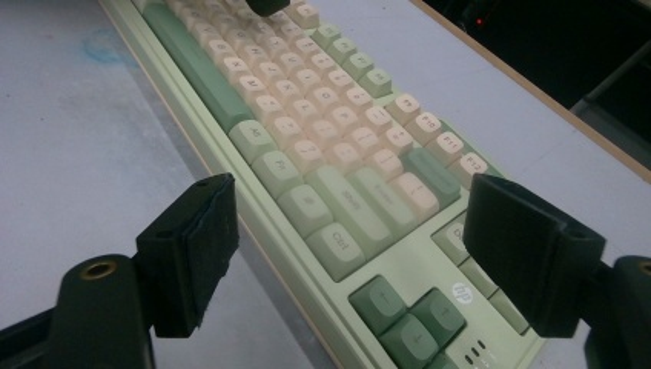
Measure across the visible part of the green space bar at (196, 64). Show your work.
Actual size ≈ 1.6 cm
Endpoints: (185, 73), (207, 56)
Size in the image = √((207 − 185)² + (73 − 56)²) = 28 px
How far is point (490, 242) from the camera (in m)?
0.089
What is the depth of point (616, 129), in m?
1.311
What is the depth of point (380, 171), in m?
0.180
